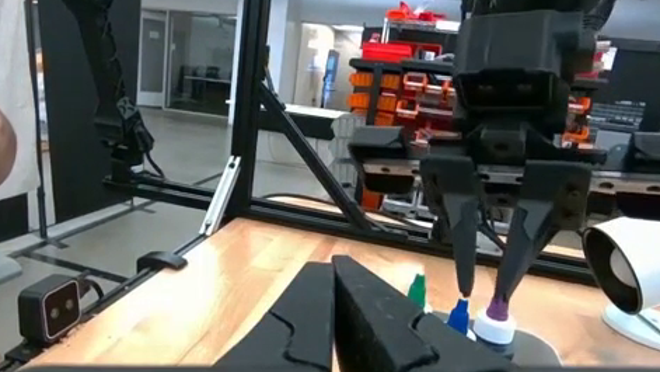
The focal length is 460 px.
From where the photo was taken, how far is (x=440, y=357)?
0.062 meters

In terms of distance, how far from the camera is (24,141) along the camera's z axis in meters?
2.279

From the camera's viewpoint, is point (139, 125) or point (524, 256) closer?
point (524, 256)

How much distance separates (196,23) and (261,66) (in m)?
4.498

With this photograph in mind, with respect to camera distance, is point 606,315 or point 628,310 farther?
point 606,315

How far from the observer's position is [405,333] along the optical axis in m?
0.069

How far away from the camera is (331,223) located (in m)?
0.766

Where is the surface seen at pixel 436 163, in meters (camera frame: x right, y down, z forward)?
(0.060, -0.013, 0.267)

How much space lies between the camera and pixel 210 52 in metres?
4.788

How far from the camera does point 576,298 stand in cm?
65.3

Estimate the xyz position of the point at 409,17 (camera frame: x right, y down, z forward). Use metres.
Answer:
(0.608, -1.304, 3.618)

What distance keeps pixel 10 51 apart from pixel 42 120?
1.346 feet

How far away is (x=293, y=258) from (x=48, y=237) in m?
2.442

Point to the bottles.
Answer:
(456,317)

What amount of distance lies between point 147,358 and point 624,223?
53.2cm

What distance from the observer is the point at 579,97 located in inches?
84.39

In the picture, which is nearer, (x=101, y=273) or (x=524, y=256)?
(x=524, y=256)

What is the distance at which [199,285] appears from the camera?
0.526m
